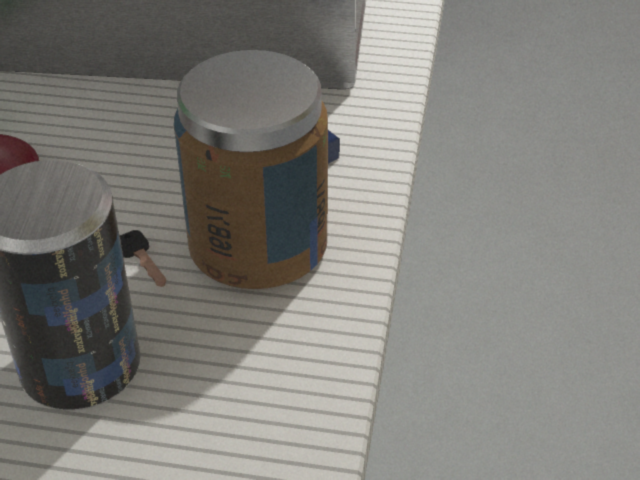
The camera is separated from the can at <65, 286> by 50 cm.
The depth of the key at <138, 249> is 65 cm.
The jar at <253, 168> is at a depth of 56 cm.
The camera sees point <220, 27> at a depth of 74 cm.
Of point <337, 138> and point <86, 222>, nearest the camera position is point <86, 222>.
Point <252, 99> is at a depth of 57 cm.
Point <185, 182> lies at roughly 59 cm from the camera.
